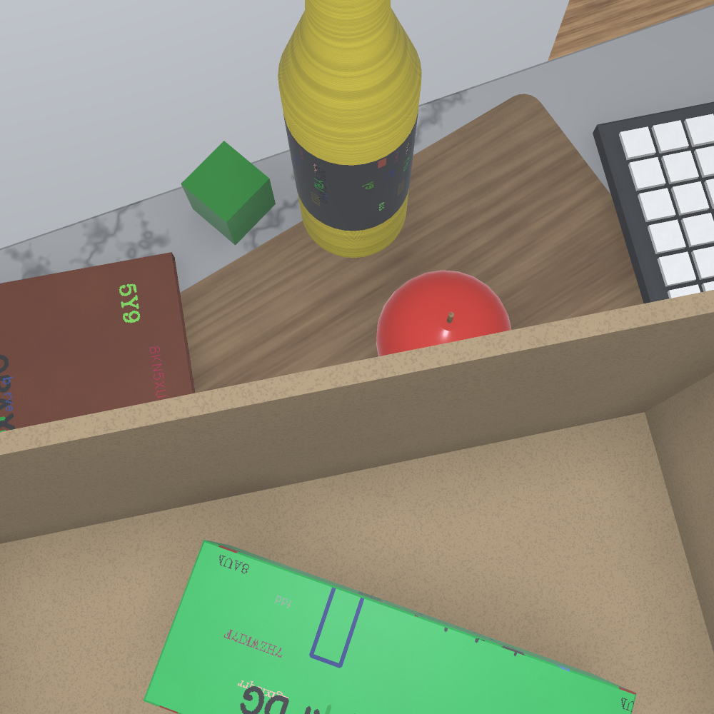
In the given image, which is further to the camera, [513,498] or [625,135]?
[625,135]

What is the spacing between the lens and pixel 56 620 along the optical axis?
444 millimetres

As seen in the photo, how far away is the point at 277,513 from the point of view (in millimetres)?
456

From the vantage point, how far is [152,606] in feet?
1.461

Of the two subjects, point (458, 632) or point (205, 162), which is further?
point (205, 162)

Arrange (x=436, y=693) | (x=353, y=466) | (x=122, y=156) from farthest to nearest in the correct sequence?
(x=122, y=156) → (x=353, y=466) → (x=436, y=693)

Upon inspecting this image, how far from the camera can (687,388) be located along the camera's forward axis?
1.331 ft

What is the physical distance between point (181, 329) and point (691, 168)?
0.964 ft

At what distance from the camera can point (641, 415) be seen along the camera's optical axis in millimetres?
467

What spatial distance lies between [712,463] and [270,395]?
0.237 meters

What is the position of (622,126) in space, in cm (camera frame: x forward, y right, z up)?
(49.6, 15.0, 13.0)

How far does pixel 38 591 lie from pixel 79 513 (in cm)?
7.7

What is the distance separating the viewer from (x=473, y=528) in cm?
45.3

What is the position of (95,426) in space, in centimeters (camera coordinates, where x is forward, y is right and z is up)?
(24.8, -7.4, -2.0)

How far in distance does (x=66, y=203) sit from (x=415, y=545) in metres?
0.721

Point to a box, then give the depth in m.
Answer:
(344,653), 0.369 m

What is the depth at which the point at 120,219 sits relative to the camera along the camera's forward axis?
1.639 feet

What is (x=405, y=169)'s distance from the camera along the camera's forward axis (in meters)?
0.416
